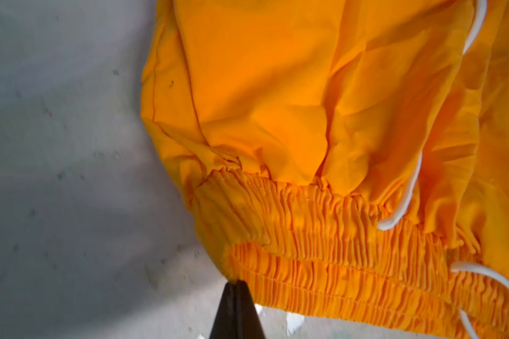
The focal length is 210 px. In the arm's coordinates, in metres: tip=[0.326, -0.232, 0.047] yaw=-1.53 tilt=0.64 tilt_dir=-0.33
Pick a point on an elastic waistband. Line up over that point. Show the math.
Elastic waistband: at (287, 237)
Spot straight below the gripper: (217, 265)
Offset right in the image ~ 0.039 m
Offset up in the image ~ 0.016 m
Image right, in the arm's axes = (cos(yaw), sin(yaw)) = (cos(-1.53), sin(-1.53)) = (0.041, -0.999)
Image up, in the arm's axes = (-sin(yaw), cos(yaw)) = (0.999, 0.041)
Move = offset right * image right + offset up * image up = 0.039 * (0.041, -0.999) + 0.016 * (0.999, 0.041) = (0.018, -0.038) m
New position = tip + move = (0.326, -0.232) + (0.018, -0.038) = (0.344, -0.270) m
Length of the move = sqrt(0.018**2 + (-0.038)**2) = 0.042 m
Already lined up (within 0.02 m)? 0.042 >= 0.02, so no
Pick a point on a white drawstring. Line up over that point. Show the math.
White drawstring: at (458, 267)
Spot straight below the gripper: (217, 265)
Offset right in the image ~ 0.165 m
Offset up in the image ~ -0.006 m
Image right, in the arm's axes = (cos(yaw), sin(yaw)) = (cos(-1.53), sin(-1.53)) = (0.041, -0.999)
Image up, in the arm's axes = (-sin(yaw), cos(yaw)) = (0.999, 0.041)
Move = offset right * image right + offset up * image up = 0.165 * (0.041, -0.999) + (-0.006) * (0.999, 0.041) = (0.001, -0.165) m
New position = tip + move = (0.326, -0.232) + (0.001, -0.165) = (0.327, -0.397) m
Length of the move = sqrt(0.001**2 + (-0.165)**2) = 0.165 m
Already lined up (within 0.02 m)? 0.165 >= 0.02, so no
